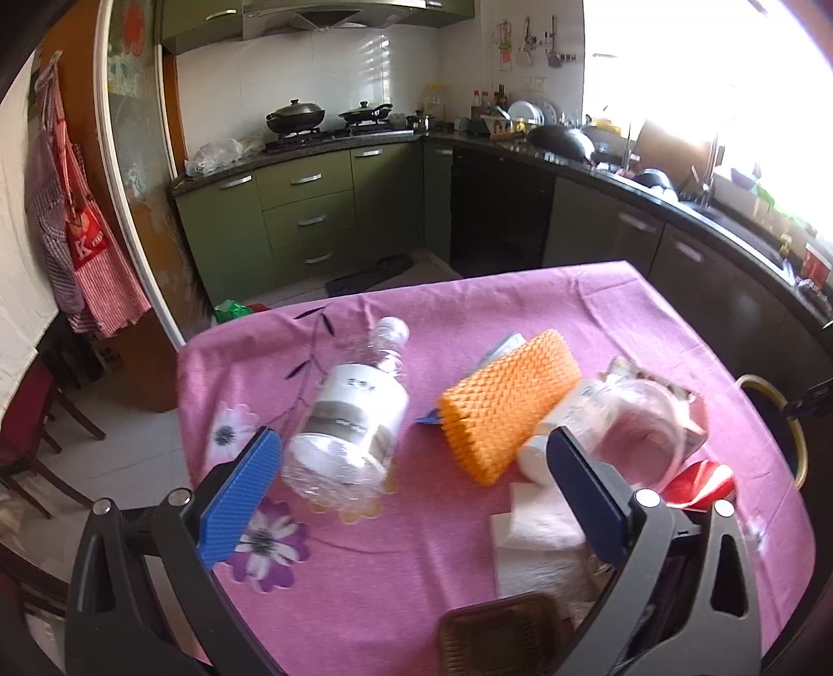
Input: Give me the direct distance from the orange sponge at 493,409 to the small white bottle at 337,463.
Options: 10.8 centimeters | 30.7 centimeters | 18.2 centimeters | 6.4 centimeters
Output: 10.8 centimeters
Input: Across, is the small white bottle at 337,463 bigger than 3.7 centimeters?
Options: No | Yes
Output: Yes
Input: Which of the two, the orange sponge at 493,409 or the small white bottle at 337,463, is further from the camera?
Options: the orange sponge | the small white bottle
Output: the orange sponge
